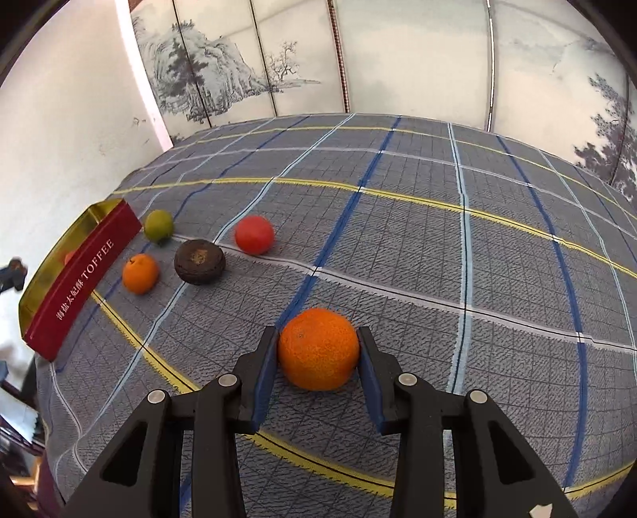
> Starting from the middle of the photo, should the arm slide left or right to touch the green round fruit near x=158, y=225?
left
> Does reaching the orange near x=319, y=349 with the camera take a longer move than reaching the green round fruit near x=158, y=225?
no
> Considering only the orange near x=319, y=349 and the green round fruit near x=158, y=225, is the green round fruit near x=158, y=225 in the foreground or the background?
the background
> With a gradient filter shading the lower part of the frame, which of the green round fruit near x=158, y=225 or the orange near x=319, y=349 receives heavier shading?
the orange
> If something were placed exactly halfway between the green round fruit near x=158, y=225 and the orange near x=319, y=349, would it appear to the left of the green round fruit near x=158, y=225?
no
